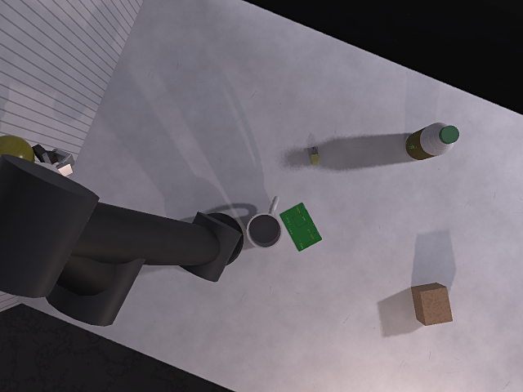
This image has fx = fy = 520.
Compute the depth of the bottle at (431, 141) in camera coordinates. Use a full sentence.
The distance from the camera to the bottle at (431, 141) is 0.913 m.

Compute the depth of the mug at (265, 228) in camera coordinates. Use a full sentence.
The distance from the camera to the mug at (265, 228) is 1.050 m.

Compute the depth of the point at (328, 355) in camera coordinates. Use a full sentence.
The distance from the camera to the point at (328, 355) is 1.049 m.

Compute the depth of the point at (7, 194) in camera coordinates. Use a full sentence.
The distance from the camera to the point at (7, 194) is 0.387 m.

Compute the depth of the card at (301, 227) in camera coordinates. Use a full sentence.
The distance from the camera to the card at (301, 227) is 1.053 m.

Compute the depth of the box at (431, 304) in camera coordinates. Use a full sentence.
The distance from the camera to the box at (431, 304) is 0.992 m.

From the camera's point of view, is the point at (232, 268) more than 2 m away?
No

